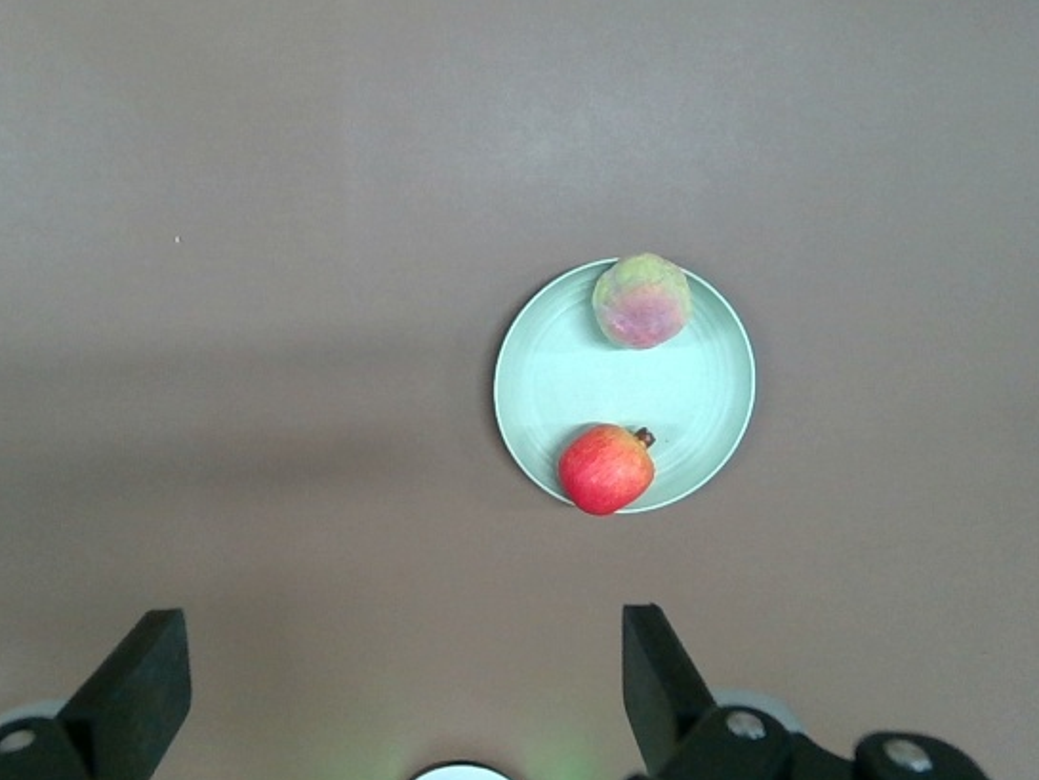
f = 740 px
[request] Would you mind estimating how wide the red fruit is?
[reply] 3.1 inches
[request] From where this photo was taken, how far away is the mint green plate?
[reply] 25.5 inches
